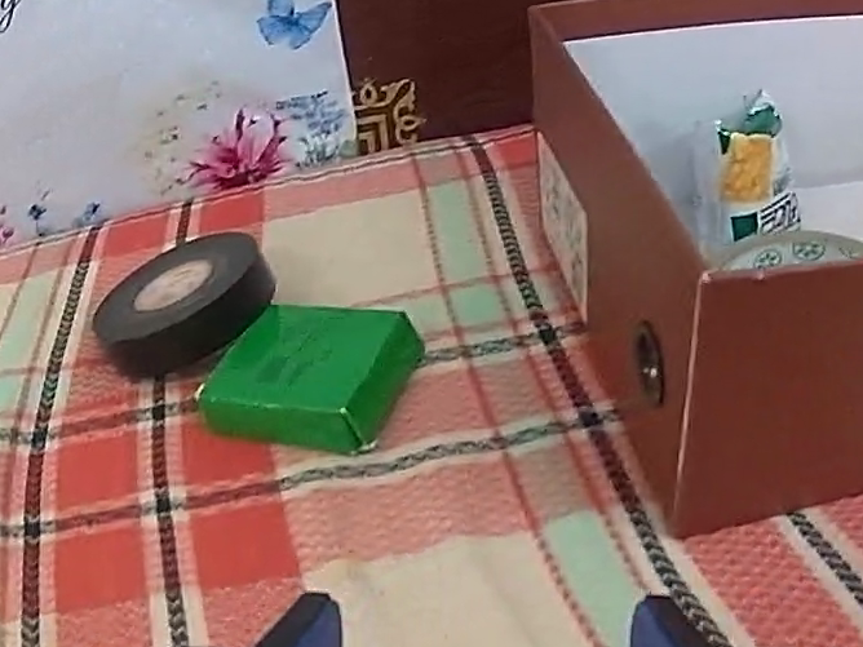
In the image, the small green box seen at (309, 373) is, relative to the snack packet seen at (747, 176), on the left.
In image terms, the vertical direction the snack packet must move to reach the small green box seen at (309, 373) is down.
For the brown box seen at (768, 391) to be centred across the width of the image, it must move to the left.
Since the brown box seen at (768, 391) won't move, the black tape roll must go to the right in the image to meet it.
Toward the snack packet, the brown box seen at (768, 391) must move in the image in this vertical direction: up.
